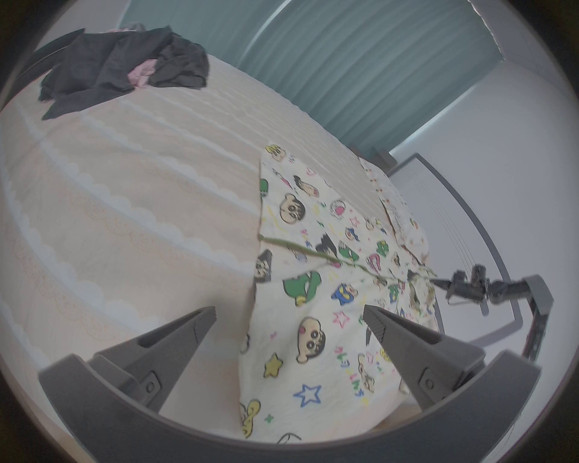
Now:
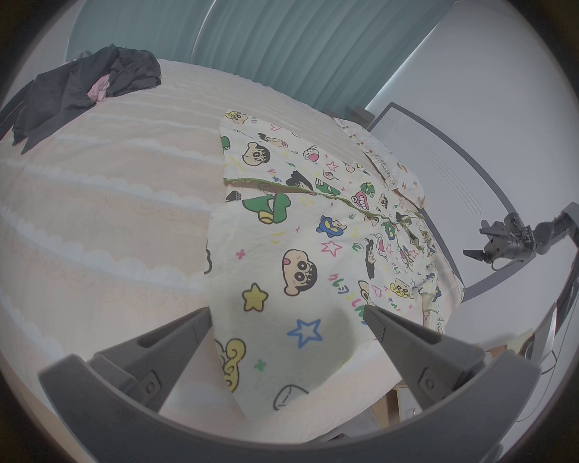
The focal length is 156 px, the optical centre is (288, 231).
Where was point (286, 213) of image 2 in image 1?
[315, 292]
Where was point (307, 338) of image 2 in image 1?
[308, 400]
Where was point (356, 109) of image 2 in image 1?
[381, 152]
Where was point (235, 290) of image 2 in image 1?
[260, 361]
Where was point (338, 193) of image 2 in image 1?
[357, 257]
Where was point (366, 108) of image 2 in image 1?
[391, 153]
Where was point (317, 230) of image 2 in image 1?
[332, 296]
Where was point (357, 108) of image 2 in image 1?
[383, 150]
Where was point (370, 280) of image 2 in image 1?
[366, 348]
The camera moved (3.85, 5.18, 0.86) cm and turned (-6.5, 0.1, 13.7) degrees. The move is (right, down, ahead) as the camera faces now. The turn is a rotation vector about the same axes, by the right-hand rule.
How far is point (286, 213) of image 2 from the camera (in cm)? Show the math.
Same point in image 1: (315, 292)
Lens distortion: small
With the camera's turn undone = (315, 292) rotated by (6.5, -0.1, -13.7) degrees = (325, 265)
Shift in y = 265 − 213 = 52 px
Pixels from centre = 265 − 231 = 34 px
Depth = (focal length × move down − pixels from centre × move ahead) ÷ shift = (156 × 5.18 − 34 × 0.86) ÷ 52 = (808.08 − 29.24) ÷ 52 = 778.84 ÷ 52 = 15.0 cm
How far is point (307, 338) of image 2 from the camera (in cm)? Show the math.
Same point in image 1: (308, 400)
Lens distortion: too large to triangulate
Estimated depth ≈ 10.6 cm
